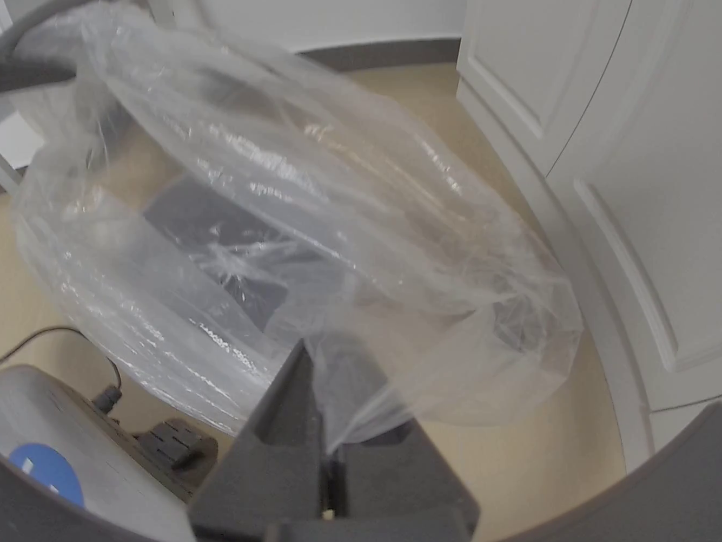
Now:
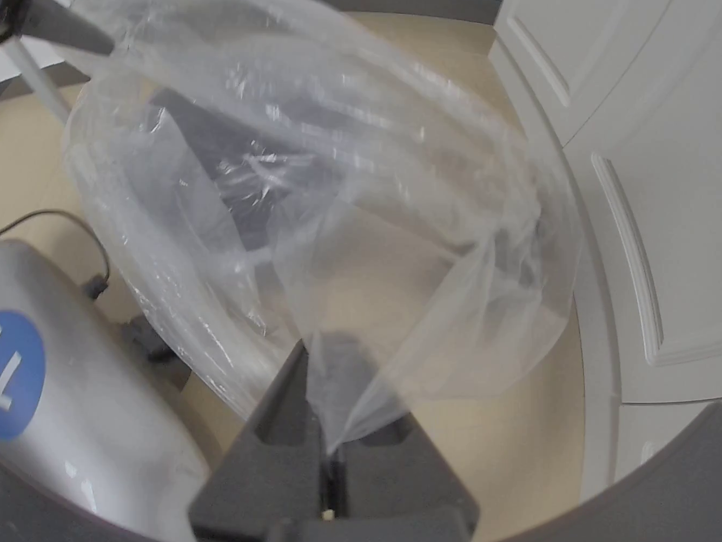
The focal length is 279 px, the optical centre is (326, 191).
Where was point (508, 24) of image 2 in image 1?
[470, 64]
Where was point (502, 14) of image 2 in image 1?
[462, 54]
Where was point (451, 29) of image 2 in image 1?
[416, 76]
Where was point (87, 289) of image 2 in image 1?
[99, 403]
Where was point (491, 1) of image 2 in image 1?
[450, 41]
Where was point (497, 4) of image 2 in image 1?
[456, 43]
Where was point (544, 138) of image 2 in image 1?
[525, 171]
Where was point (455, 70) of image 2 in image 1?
[426, 118]
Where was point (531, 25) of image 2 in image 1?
[492, 62]
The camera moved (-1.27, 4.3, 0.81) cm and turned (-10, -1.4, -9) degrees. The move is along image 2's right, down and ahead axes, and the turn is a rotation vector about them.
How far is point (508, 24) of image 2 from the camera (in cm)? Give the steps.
In image 1: (470, 64)
Lens distortion: too large to triangulate
Estimated depth ≈ 51.2 cm
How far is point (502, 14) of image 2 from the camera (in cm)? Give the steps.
In image 1: (462, 54)
Lens distortion: too large to triangulate
Estimated depth ≈ 53.3 cm
